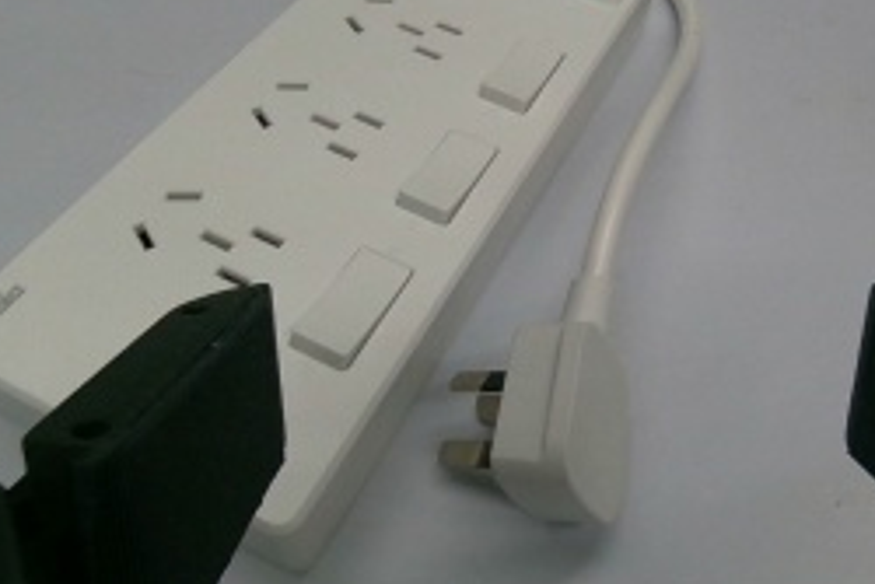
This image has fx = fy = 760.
> What width must the gripper clear to close on the switch near <334, 326>?
~0.013 metres
> what depth is the switch near <334, 326> at
~0.160 metres
> how far is it the switch near <334, 326> to the power strip near <341, 176>
~0.044 metres
> How far back from the lens is the power strip?
~0.184 metres
